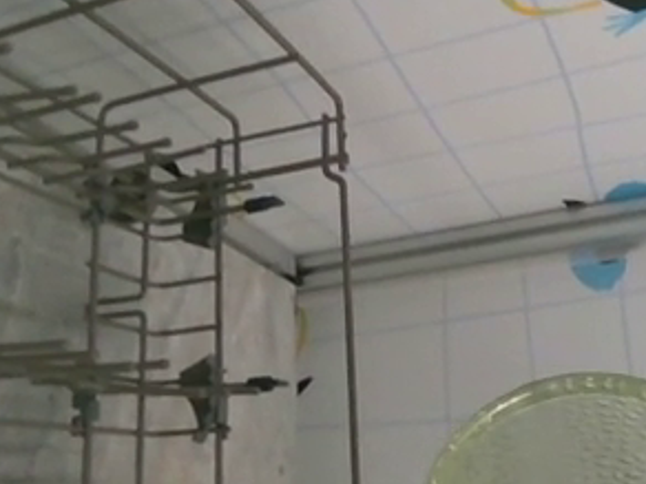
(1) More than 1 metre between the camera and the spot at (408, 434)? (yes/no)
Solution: No.
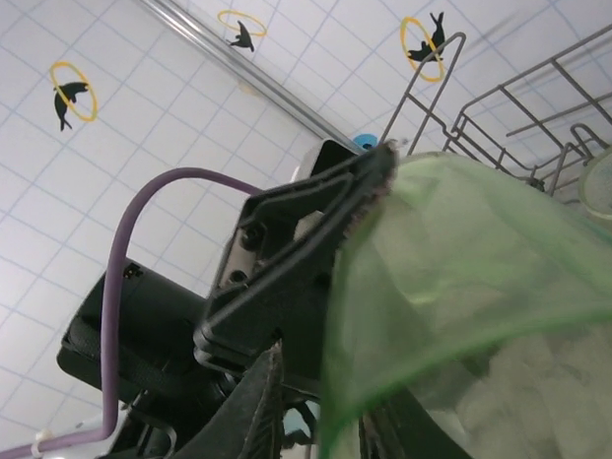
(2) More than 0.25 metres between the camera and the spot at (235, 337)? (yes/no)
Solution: No.
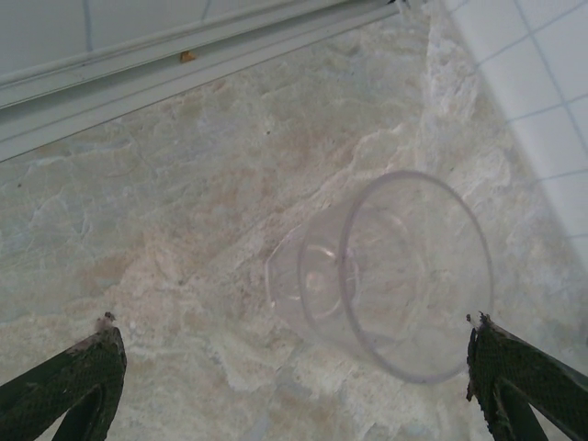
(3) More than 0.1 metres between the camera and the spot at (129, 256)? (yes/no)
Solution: Yes.
